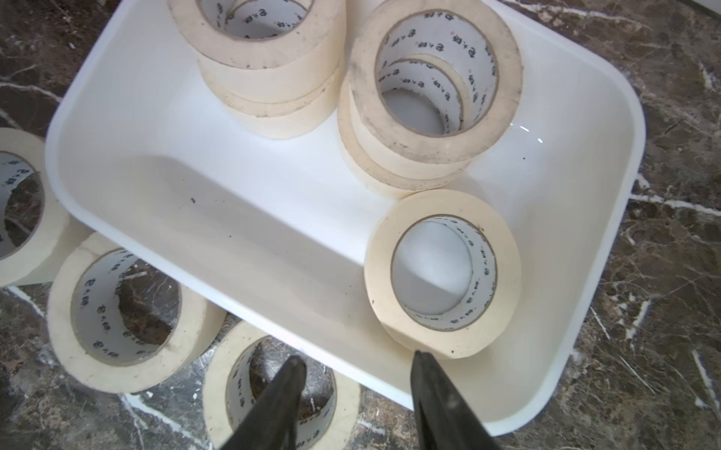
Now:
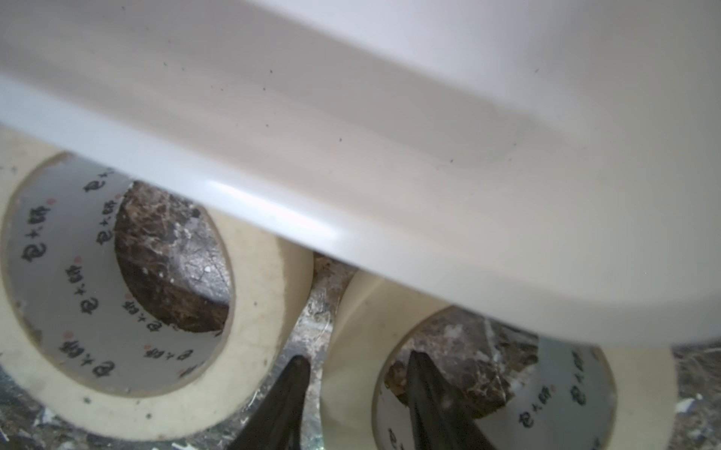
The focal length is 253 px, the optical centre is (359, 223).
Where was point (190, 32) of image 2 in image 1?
[316, 266]
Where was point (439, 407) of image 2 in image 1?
on the gripper
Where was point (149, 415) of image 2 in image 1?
out of view
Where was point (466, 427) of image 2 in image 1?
on the gripper
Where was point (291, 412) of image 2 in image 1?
on the gripper
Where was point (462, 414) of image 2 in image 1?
on the gripper
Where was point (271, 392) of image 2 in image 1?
on the gripper
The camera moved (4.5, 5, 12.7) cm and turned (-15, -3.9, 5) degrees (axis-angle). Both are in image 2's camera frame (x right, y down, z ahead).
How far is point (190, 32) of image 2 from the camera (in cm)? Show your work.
Match in image 1: (316, 266)
Lens distortion: small, but non-square pixels can throw off triangulation
Depth ≈ 9.9 cm
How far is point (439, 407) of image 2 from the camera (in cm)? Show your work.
Match in image 1: it moves with the camera, so can't triangulate
Depth ≈ 6.7 cm
